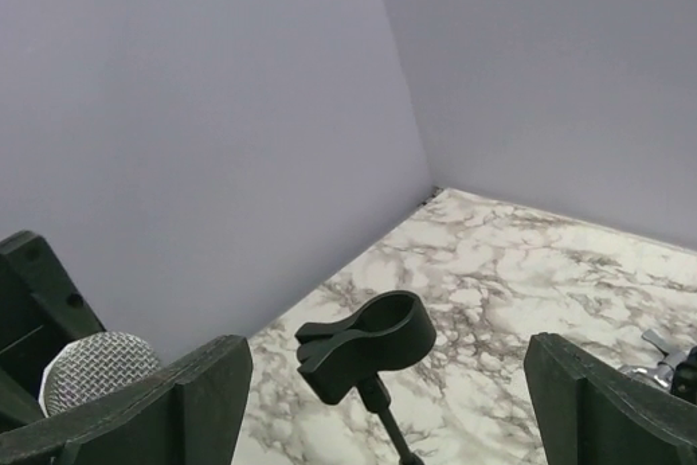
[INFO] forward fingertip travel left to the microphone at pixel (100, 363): 2.7 cm
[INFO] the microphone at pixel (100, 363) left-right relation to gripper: left
